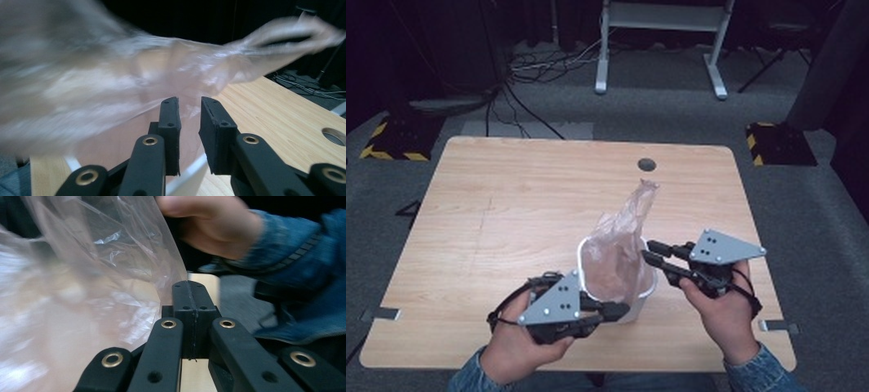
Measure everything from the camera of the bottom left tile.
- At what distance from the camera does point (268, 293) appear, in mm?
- 415 millimeters.
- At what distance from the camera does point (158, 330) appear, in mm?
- 73 millimeters.
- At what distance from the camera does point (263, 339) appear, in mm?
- 332 millimeters.
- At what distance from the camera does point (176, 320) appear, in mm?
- 79 millimeters.
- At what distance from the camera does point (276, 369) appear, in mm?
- 52 millimeters.
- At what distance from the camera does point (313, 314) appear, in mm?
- 305 millimeters.
